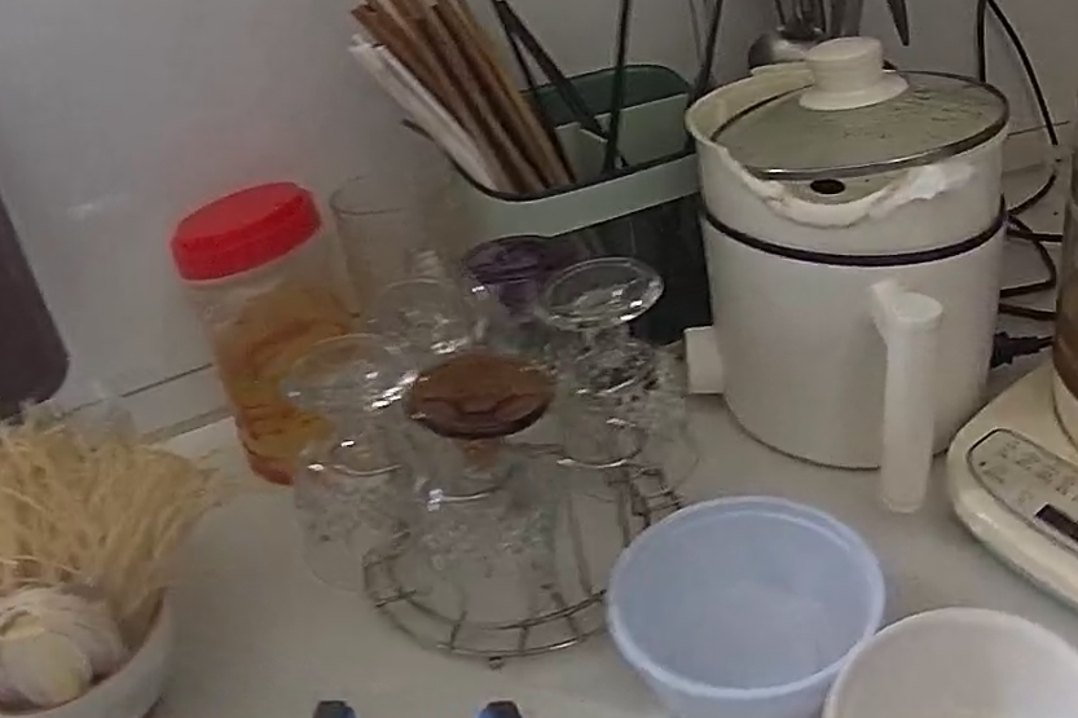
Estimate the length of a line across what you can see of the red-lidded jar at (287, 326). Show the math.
Physical span: about 8.7 cm
Opposite edges: (214, 354), (349, 304)
Apparent span = sqrt((349 - 214)^2 + (354 - 304)^2) = 144 px
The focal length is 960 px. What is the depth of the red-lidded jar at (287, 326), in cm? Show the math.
Distance from the camera = focal length * physical span / apparent span = 960 * 8.7 / 144 = 58.0 cm
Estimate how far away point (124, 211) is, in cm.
59.4
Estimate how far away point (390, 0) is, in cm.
48.9
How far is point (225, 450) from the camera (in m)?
0.662
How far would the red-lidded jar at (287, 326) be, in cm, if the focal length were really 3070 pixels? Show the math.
Distance from the camera = focal length * physical span / apparent span = 3070 * 8.7 / 144 = 185.5 cm
